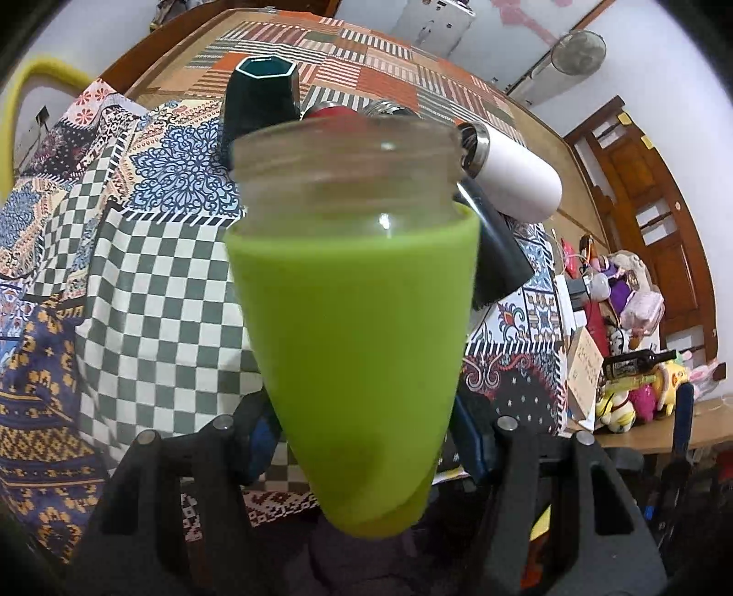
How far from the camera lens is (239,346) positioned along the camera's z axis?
16.4cm

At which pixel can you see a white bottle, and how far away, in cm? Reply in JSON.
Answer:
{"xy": [517, 184], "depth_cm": 23.4}

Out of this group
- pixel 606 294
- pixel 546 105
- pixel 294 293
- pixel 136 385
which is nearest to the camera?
pixel 294 293

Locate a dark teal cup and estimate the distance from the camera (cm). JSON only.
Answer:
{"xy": [260, 91], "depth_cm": 14.4}

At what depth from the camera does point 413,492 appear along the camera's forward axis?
8.8 centimetres

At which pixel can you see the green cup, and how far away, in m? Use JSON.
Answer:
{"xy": [352, 330], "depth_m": 0.053}

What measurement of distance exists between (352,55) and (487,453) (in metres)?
0.984

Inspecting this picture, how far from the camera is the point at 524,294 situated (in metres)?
0.278

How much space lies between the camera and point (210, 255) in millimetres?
175

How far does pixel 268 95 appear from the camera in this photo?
14.9 cm

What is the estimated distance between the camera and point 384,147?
0.156 ft

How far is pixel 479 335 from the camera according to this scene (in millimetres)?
234

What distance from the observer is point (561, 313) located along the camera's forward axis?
297mm

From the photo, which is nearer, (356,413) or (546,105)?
(356,413)

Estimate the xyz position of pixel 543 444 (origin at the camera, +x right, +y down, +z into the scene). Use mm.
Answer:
(52, 44, 62)

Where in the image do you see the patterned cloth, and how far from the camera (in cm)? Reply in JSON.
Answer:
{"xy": [151, 256], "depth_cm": 15.8}

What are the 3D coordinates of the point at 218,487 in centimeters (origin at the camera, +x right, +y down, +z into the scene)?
(-3.4, 4.5, 4.7)

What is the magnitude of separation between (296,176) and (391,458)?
0.252ft

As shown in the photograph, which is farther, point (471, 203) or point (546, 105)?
point (546, 105)

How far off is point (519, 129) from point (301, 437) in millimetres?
1283

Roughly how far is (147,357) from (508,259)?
0.856 ft
